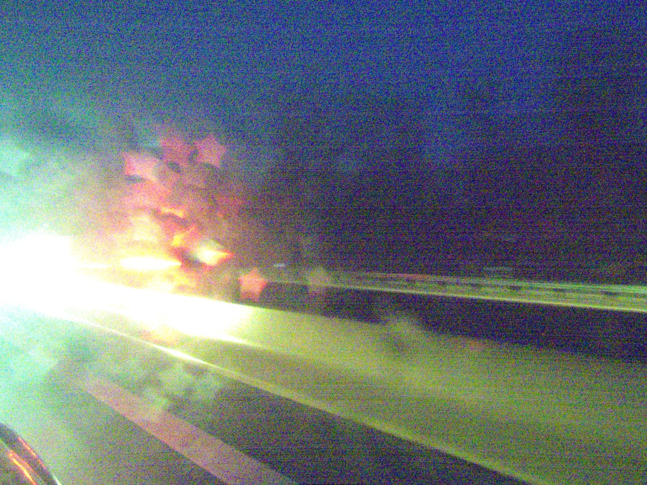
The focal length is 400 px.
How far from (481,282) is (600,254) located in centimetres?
1230

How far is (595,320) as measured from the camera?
3583mm

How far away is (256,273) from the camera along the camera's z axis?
4009 centimetres

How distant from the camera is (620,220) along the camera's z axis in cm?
2433

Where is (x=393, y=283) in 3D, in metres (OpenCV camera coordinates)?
(0.90, 0.52, 5.18)

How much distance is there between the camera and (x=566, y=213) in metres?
25.6

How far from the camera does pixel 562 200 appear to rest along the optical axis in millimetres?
25424

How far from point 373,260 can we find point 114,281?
2828 cm

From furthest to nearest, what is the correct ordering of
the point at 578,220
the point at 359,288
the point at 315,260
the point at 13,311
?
the point at 315,260, the point at 578,220, the point at 13,311, the point at 359,288

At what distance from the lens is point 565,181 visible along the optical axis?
25.2 metres

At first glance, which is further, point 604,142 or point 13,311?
point 604,142

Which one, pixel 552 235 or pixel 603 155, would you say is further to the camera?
pixel 552 235

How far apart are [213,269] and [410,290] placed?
468 centimetres

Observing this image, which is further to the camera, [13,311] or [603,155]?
[603,155]

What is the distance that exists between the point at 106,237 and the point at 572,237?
79.8 meters

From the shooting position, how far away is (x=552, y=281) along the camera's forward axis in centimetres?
1893

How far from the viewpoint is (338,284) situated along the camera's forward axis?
6.08 meters

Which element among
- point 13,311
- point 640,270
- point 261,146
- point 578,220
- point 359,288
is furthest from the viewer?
point 640,270

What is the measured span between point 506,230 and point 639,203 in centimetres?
1601

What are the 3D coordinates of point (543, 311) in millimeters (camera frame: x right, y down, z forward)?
(2116, 647, 3828)

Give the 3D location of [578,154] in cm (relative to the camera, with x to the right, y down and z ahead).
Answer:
(1573, -529, 2450)

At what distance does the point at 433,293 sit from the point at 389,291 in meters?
0.60

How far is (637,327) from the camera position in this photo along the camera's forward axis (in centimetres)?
314
